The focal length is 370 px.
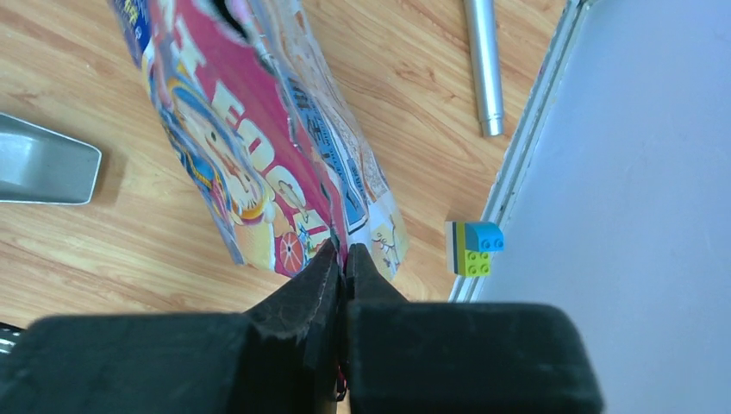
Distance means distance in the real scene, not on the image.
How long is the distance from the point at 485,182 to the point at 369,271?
1.351ft

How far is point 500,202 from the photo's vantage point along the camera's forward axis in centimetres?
50.7

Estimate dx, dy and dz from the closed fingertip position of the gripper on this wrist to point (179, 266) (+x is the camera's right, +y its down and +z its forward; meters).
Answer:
(-0.187, 0.047, 0.241)

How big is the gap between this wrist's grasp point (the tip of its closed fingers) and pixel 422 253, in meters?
0.33

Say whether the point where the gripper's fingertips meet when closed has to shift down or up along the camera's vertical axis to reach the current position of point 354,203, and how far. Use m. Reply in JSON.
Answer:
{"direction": "up", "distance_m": 0.018}

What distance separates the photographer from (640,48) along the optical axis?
44.7 centimetres

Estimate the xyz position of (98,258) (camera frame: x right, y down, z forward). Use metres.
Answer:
(-0.267, 0.054, 0.371)

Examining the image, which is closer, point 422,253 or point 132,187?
point 132,187

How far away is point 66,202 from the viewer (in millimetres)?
342

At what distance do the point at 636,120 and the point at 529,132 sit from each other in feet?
0.44

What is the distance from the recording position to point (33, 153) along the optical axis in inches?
13.89

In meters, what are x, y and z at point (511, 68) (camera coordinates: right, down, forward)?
(0.203, -0.185, 0.499)

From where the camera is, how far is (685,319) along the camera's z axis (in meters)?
0.29

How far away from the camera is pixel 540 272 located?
44.7cm

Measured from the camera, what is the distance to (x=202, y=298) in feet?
1.30

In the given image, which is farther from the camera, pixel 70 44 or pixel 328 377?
pixel 70 44

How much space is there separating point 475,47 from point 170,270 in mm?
443

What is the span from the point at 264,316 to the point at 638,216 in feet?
1.34

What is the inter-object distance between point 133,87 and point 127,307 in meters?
0.23

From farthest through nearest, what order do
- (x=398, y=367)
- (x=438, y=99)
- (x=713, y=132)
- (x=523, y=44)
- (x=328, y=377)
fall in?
(x=523, y=44) > (x=438, y=99) > (x=713, y=132) > (x=328, y=377) > (x=398, y=367)

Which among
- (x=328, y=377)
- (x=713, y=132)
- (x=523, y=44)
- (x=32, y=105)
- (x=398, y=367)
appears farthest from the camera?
(x=523, y=44)

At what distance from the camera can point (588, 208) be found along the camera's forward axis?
422 mm

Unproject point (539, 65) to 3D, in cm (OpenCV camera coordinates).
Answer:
(24.7, -19.4, 51.1)

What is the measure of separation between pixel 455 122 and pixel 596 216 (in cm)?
19.7

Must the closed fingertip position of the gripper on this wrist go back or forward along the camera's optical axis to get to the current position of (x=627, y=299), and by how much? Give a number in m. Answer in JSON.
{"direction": "forward", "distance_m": 0.190}

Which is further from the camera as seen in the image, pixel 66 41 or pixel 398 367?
pixel 66 41

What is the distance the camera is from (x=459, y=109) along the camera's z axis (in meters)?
0.48
